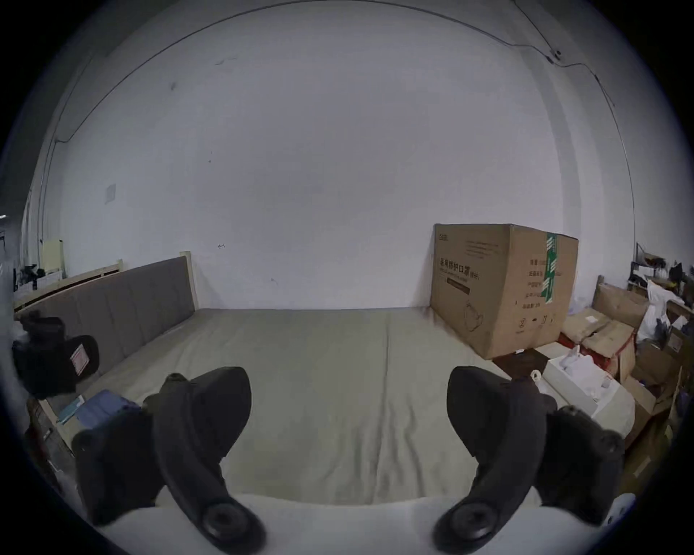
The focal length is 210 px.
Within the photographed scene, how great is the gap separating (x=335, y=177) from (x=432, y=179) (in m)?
0.547

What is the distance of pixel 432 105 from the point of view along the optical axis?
35.66 inches

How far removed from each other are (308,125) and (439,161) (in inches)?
30.70

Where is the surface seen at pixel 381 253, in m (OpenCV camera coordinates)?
(0.190, -0.137, 1.122)

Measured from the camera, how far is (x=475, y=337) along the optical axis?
0.708 m

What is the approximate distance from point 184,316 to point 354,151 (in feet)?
4.509

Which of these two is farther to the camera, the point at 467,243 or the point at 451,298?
the point at 451,298

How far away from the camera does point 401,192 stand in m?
1.047

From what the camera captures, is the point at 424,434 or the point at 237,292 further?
the point at 237,292

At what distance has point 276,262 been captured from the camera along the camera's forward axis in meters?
1.116

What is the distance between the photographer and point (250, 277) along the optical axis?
3.707 feet

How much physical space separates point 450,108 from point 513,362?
4.726 ft

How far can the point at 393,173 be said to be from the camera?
1.021 meters

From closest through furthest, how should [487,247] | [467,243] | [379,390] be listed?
[379,390] < [487,247] < [467,243]

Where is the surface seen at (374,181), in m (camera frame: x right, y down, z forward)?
(0.148, -0.524, 1.030)

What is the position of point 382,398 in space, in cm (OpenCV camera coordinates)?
(9.9, 33.0, 49.5)

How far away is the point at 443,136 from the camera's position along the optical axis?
3.145 feet

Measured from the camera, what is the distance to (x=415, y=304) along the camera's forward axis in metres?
1.195

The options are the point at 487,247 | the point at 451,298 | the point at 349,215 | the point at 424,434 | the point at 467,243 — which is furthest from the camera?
the point at 349,215

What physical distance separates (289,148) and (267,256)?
628 mm

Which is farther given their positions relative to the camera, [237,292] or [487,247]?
[237,292]

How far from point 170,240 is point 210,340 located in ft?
2.792

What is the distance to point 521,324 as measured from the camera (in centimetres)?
58.8
